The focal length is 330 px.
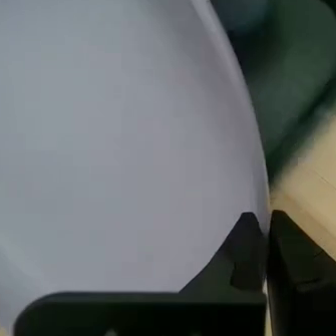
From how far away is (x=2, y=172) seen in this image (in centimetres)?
18.7

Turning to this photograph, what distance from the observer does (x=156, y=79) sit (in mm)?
130

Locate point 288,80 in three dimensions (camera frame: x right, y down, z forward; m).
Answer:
(0.105, -0.077, 0.273)

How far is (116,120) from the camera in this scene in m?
0.148

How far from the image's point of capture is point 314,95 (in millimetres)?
263

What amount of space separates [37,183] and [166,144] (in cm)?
8.3

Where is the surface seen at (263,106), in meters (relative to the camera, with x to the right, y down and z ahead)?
(0.085, -0.054, 0.280)

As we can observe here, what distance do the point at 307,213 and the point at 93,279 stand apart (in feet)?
0.589

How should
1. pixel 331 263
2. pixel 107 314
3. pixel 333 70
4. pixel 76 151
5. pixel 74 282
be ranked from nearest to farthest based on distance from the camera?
1. pixel 107 314
2. pixel 331 263
3. pixel 76 151
4. pixel 74 282
5. pixel 333 70

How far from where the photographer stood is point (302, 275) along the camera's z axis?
60mm

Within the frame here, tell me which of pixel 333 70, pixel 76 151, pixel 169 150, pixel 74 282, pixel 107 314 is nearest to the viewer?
pixel 107 314

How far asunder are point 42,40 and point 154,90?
57mm

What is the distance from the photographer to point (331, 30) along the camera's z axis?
0.856 ft

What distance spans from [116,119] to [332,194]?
0.654 feet

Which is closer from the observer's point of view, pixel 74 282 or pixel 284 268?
pixel 284 268

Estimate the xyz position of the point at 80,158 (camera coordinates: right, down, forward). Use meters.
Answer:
(-0.041, -0.004, 0.165)

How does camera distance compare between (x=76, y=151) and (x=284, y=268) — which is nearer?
(x=284, y=268)

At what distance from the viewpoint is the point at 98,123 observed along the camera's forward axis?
153 mm

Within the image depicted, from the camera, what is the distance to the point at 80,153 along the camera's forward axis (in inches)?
6.43

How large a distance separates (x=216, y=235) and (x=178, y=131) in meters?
0.045

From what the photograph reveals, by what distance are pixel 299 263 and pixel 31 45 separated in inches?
5.72

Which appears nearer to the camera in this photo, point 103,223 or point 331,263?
point 331,263

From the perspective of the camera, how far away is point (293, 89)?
271 millimetres
